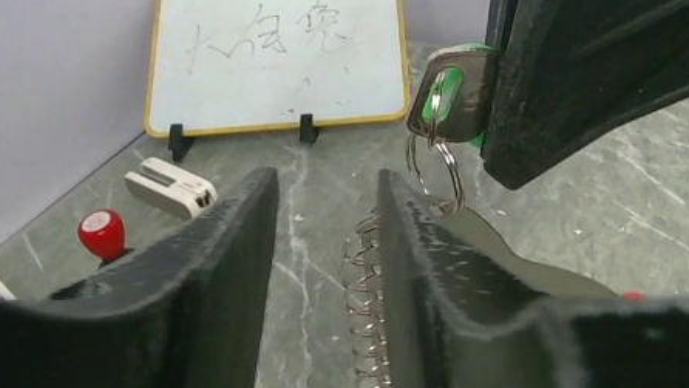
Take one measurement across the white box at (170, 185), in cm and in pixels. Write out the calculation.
Actual span ≈ 4.4 cm
Edge pixels: (161, 208), (179, 167)
Span in pixels = √((179 - 161)² + (208 - 167)²) = 45 px
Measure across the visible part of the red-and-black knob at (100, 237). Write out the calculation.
Actual span ≈ 3.4 cm
Edge pixels: (84, 246), (124, 226)
Span in pixels = √((124 - 84)² + (246 - 226)²) = 45 px
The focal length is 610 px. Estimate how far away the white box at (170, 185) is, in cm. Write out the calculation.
Depth = focal length × actual span / span in pixels = 610 × 4.4 / 45 = 59.6 cm
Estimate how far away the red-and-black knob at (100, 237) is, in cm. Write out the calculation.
Depth = focal length × actual span / span in pixels = 610 × 3.4 / 45 = 46.1 cm
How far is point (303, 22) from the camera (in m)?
0.71
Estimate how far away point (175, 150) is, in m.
0.66
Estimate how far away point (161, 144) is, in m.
0.71
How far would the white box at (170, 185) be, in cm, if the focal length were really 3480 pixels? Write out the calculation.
Depth = focal length × actual span / span in pixels = 3480 × 4.4 / 45 = 340.3 cm
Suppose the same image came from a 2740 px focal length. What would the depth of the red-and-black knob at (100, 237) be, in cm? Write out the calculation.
Depth = focal length × actual span / span in pixels = 2740 × 3.4 / 45 = 207.0 cm
